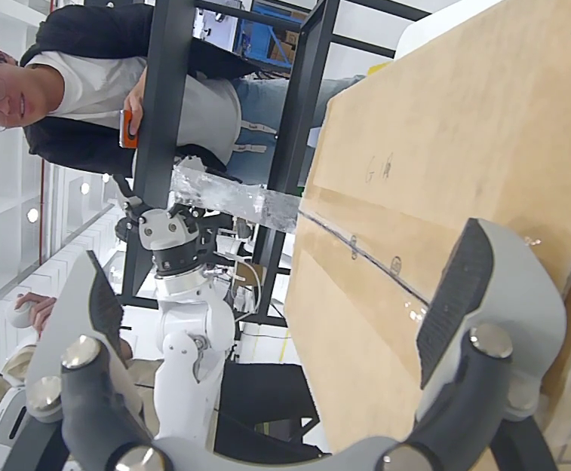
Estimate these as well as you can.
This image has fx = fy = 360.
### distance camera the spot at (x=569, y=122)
3 inches.

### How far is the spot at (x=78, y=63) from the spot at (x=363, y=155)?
36 inches.

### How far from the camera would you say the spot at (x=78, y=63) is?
33 inches.

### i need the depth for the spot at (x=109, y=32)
33 inches.

